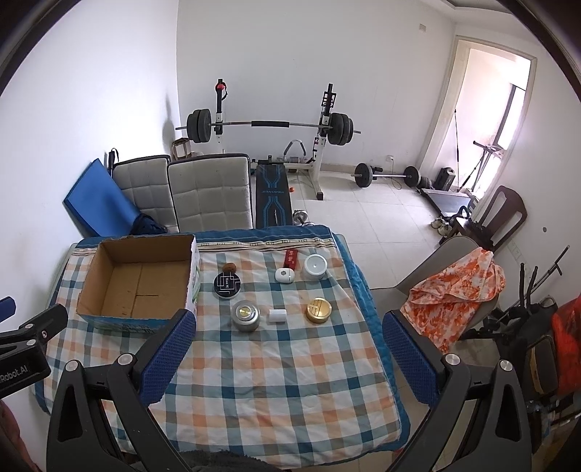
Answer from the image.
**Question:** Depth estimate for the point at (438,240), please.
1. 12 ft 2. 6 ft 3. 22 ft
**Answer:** 2. 6 ft

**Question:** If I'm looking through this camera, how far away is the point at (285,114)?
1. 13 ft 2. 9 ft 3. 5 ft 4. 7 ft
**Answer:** 4. 7 ft

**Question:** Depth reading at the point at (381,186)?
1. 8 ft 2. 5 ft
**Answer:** 1. 8 ft

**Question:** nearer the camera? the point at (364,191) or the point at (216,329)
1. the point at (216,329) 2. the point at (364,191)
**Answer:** 1. the point at (216,329)

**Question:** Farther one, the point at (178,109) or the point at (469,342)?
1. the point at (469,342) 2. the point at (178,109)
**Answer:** 2. the point at (178,109)

